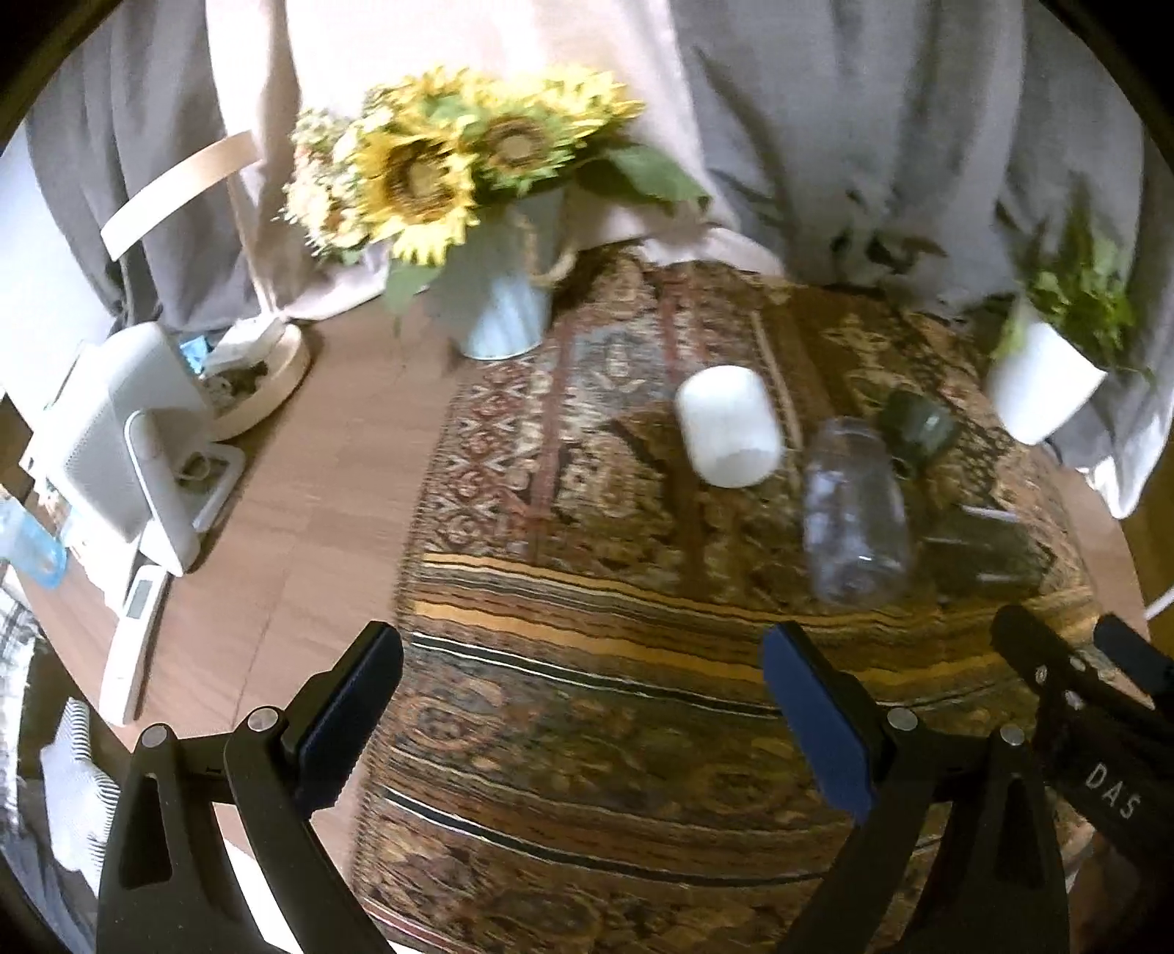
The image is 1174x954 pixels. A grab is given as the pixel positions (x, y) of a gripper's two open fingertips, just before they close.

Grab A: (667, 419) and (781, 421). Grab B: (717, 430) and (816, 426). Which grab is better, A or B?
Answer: A

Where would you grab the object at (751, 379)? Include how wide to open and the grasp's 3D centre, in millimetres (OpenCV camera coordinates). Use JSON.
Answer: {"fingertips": [[670, 429], [782, 426]], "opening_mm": 85, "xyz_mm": [102, -48, 302]}

